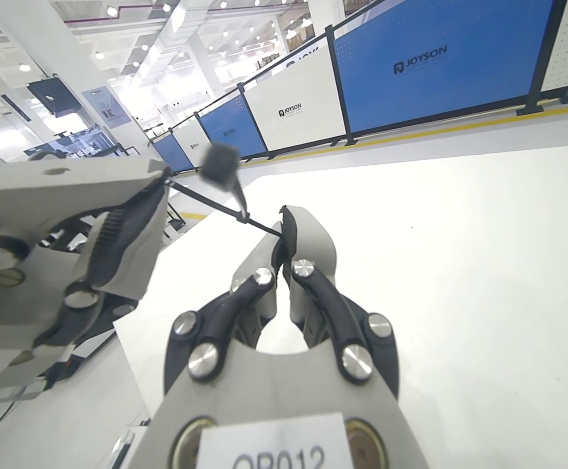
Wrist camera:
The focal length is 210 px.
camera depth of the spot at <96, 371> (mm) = 1275
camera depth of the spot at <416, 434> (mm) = 144
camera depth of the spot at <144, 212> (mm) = 64
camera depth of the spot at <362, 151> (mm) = 2091
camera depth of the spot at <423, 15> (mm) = 1505
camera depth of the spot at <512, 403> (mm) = 139
